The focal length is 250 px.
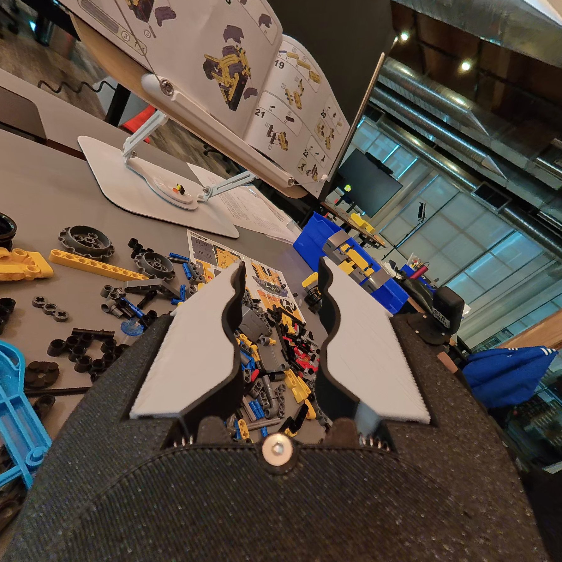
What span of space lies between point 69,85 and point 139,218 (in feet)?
10.268

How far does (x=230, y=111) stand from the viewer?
294 millimetres

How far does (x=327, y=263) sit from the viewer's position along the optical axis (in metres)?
0.125

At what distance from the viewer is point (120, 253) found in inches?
9.98

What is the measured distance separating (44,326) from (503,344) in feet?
10.144

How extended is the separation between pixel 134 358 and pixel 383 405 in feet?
0.235

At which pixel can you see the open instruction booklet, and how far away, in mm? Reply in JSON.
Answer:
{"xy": [241, 67], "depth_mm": 285}

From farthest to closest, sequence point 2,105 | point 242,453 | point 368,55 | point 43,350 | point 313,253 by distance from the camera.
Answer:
point 313,253 → point 368,55 → point 2,105 → point 43,350 → point 242,453

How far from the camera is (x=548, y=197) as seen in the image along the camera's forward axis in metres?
3.923

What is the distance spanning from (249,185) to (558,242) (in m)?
6.353

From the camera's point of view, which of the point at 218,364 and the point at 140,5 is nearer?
the point at 218,364

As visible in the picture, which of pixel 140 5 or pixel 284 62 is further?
pixel 284 62

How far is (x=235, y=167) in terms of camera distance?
402.5 centimetres

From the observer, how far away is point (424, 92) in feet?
14.066

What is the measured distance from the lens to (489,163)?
169.65 inches

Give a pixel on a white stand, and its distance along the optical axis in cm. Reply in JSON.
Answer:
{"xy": [149, 188], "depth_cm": 37.8}

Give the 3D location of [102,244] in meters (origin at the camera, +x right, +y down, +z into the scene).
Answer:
(-0.164, -0.033, 0.235)

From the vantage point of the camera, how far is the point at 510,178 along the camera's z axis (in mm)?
4169

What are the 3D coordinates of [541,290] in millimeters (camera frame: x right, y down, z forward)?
(5090, 214, 4963)
